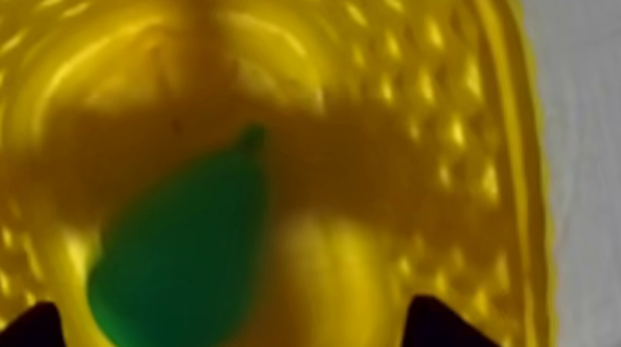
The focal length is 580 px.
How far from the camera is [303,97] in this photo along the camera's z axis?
225 mm

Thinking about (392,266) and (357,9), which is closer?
(357,9)

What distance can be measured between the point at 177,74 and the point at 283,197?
0.064 m

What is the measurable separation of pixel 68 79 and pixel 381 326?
0.162 m

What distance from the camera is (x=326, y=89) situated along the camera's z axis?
225 millimetres

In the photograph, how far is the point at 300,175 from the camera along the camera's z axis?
0.757ft

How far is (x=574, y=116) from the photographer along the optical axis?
0.832 feet

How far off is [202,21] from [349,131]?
0.235 feet

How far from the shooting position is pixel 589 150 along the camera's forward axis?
258mm

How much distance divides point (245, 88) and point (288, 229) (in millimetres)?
59

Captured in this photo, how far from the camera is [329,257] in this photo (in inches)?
9.40

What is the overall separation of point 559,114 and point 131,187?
0.628 ft

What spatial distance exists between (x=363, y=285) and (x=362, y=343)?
2.5 cm

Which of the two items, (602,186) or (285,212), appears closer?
(285,212)

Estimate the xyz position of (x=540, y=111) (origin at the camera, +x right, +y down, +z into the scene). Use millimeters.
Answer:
(106, -28, 249)

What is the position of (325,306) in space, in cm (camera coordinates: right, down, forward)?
(0.7, 5.6, 23.9)

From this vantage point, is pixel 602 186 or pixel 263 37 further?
pixel 602 186

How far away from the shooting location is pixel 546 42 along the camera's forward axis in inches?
9.60

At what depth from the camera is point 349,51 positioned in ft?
0.714

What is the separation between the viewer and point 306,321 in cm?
23.7

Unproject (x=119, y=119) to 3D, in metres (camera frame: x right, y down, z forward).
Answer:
(-0.069, -0.020, 0.200)

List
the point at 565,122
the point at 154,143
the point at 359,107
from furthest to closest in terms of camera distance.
the point at 565,122 → the point at 359,107 → the point at 154,143

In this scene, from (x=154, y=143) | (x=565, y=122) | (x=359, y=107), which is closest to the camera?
(x=154, y=143)
